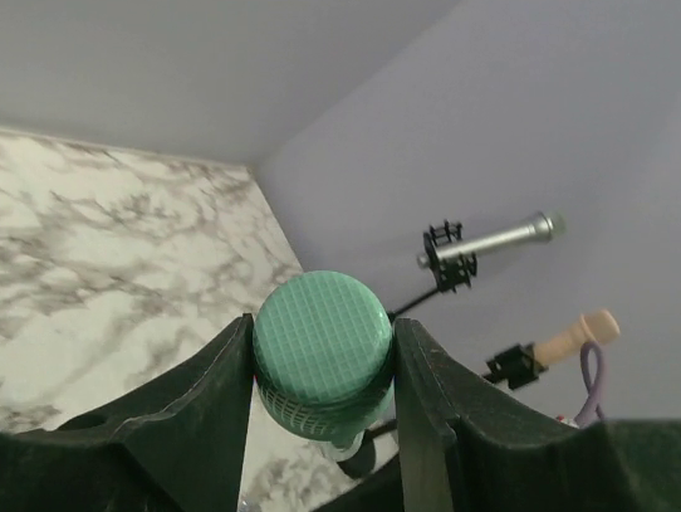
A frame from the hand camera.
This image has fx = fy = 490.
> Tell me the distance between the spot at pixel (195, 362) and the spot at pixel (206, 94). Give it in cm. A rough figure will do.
70 cm
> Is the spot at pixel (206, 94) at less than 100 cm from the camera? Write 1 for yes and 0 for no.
1
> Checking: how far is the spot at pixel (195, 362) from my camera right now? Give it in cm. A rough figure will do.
10 cm
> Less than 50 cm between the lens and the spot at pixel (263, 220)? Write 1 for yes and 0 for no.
0
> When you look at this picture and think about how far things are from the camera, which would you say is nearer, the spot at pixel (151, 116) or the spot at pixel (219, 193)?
the spot at pixel (151, 116)
